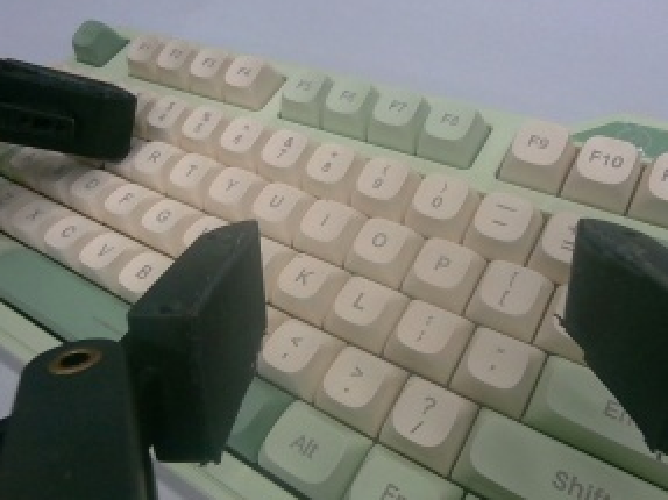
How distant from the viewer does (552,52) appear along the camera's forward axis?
0.734ft

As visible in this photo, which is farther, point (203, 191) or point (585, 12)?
point (585, 12)

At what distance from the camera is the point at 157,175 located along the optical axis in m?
0.182

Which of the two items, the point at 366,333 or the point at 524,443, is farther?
the point at 366,333

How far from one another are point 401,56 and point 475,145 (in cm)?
11.1

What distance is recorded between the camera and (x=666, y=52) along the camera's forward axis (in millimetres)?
208

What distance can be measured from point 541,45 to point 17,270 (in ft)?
0.754

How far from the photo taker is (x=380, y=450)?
0.112 metres

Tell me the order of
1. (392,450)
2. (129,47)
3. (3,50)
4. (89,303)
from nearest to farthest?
(392,450) → (89,303) → (129,47) → (3,50)

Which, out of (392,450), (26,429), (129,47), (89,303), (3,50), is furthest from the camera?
(3,50)

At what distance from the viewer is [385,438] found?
0.114 m

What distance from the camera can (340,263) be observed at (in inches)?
5.77

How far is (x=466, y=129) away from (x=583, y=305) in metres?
0.078

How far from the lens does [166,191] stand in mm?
183

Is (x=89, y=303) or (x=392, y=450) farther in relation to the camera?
(x=89, y=303)

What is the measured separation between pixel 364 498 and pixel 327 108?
0.122 m

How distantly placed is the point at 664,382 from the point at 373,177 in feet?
0.326

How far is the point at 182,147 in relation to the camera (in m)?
0.191

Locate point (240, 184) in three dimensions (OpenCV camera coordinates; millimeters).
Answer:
(-29, -21, 167)

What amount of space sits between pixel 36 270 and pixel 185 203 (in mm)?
50

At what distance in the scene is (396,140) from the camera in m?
0.162

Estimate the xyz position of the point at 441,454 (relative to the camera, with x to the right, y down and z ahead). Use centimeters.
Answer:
(2.3, 4.4, 10.6)

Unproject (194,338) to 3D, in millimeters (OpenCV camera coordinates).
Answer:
(-17, 11, 63)
